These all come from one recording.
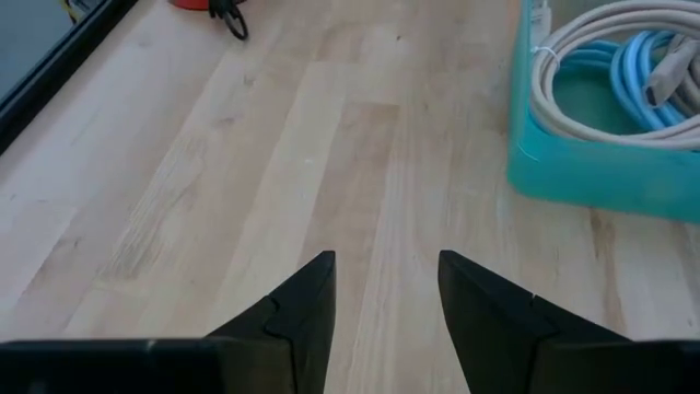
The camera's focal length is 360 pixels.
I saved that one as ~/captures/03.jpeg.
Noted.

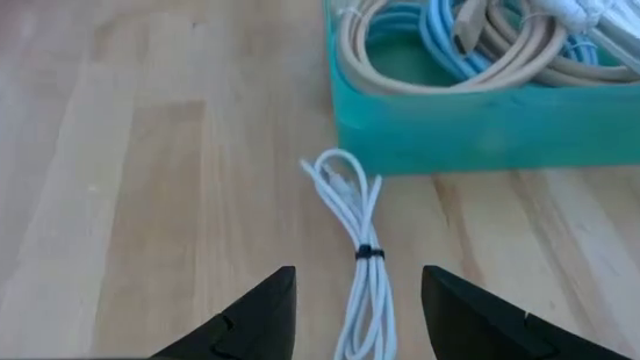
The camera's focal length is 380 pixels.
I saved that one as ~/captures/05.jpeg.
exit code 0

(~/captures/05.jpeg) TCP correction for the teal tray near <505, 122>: Right: 8.8 centimetres and up: 3.2 centimetres.
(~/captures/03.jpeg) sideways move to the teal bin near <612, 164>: Right: 14.1 centimetres.
